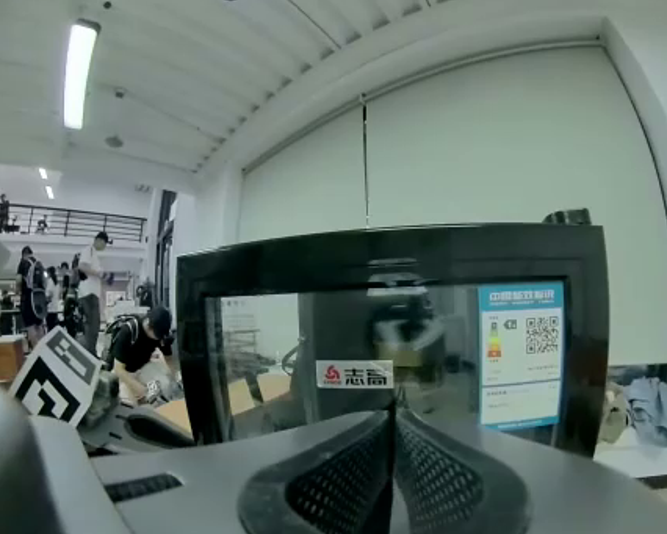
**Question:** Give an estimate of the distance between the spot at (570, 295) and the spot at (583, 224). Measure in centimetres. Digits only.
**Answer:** 5.6

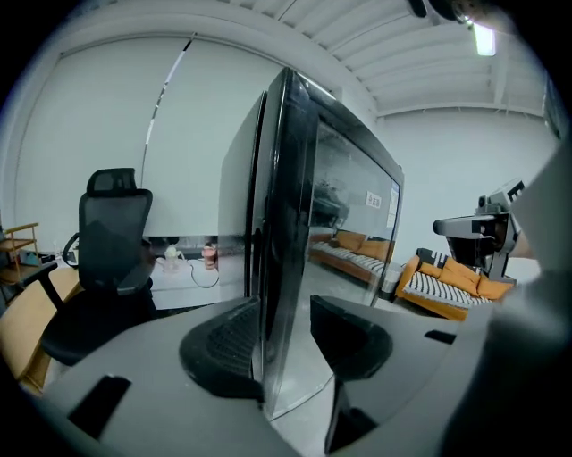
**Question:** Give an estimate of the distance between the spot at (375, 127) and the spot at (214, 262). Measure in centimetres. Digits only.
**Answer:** 294.0

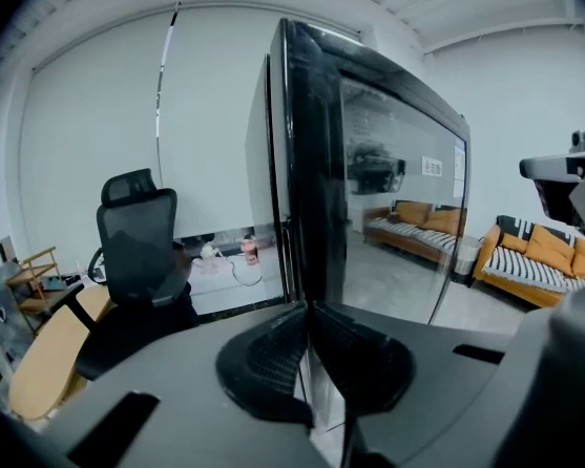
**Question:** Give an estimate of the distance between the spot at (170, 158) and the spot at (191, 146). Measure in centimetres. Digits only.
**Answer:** 16.4

